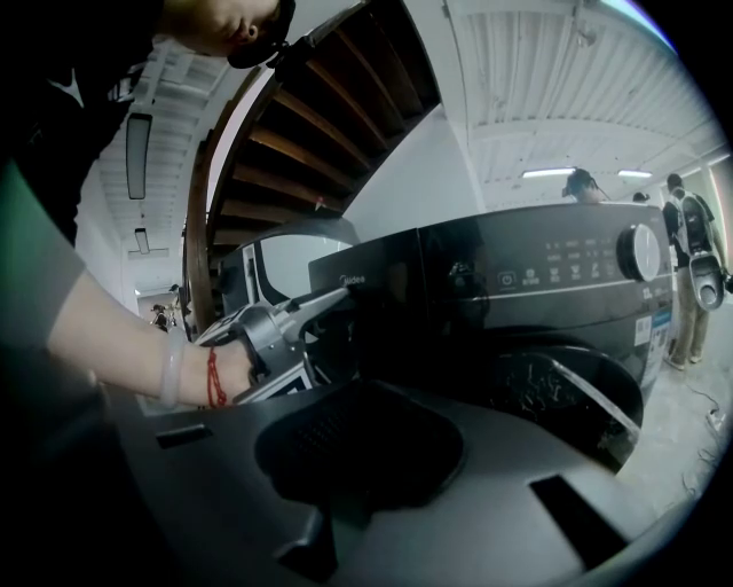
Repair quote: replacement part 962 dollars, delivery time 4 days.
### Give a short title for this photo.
Working Beside a Black Appliance

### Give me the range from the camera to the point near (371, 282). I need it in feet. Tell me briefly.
Roughly 0.8 feet from the viewpoint.

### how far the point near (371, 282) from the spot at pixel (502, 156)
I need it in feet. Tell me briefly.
Approximately 11.6 feet.

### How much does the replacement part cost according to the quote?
The replacement part costs 962 dollars.

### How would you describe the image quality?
Fisheye distortion, dark edges, somewhat soft

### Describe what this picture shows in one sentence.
A person wearing bracelets holds a gripper device beside a dark washing machine in a white room with a wooden staircase, while other people stand in the background.

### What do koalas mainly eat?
Koalas mainly eat eucalyptus leaves.

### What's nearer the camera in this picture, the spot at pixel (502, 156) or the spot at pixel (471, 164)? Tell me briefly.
The spot at pixel (471, 164) is the nearer one.

